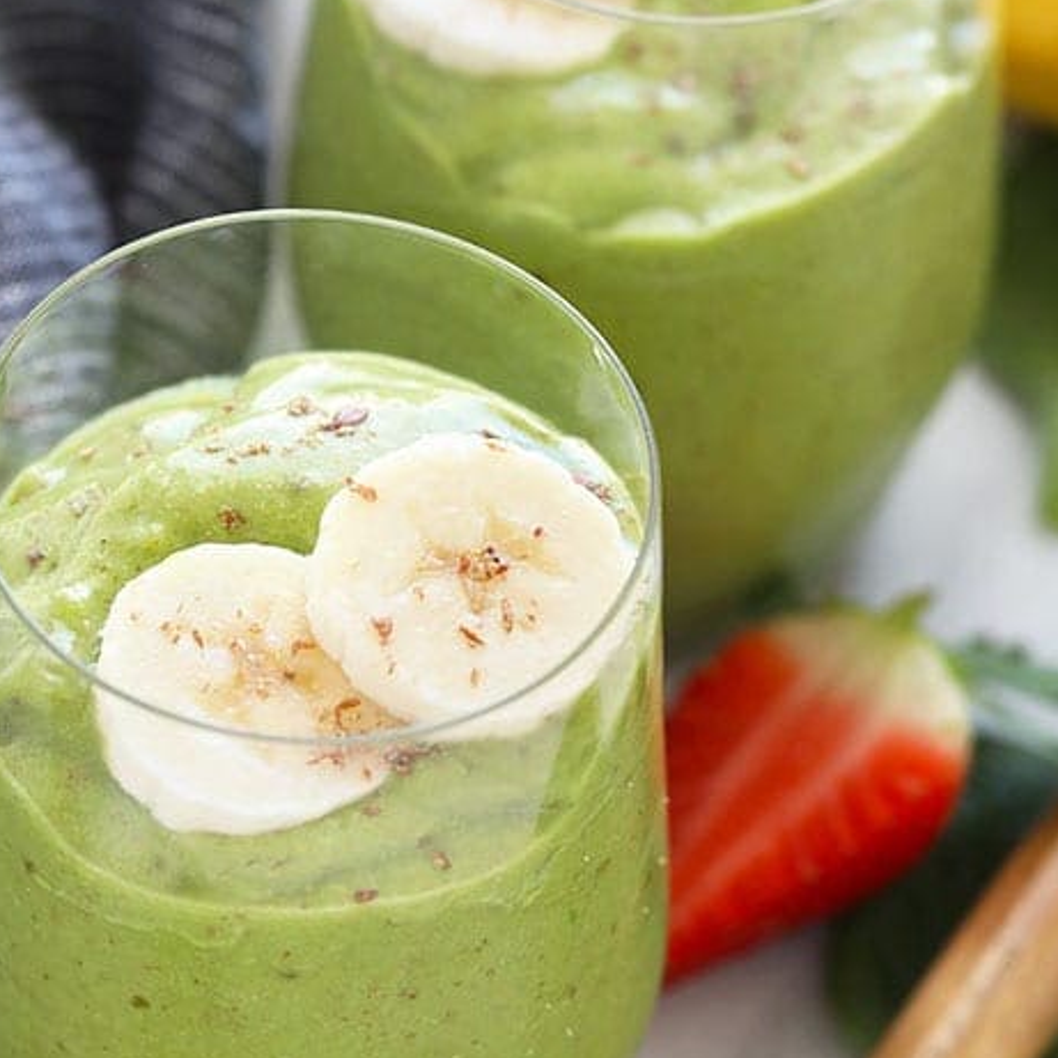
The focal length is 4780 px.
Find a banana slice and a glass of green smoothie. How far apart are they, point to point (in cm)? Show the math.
Banana slice: pixel (464, 581), depth ≈ 44.7 cm
Glass of green smoothie: pixel (292, 769), depth ≈ 43.7 cm
Difference in the image plane ≈ 2.3 cm
Depth difference = 44.7 − 43.7 = 1.0 cm
Straight-line distance = √(difference in the image plane² + depth difference²) = √(2.3² + 1.0²) = 2.5 cm
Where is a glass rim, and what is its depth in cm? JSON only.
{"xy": [301, 221], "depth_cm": 49.9}
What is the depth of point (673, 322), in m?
0.534
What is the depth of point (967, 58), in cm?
54.5
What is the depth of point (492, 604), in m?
0.447
